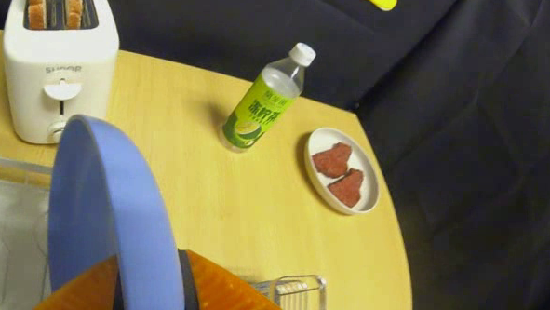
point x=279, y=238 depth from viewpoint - 42.5 cm
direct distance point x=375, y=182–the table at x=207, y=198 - 37.9 cm
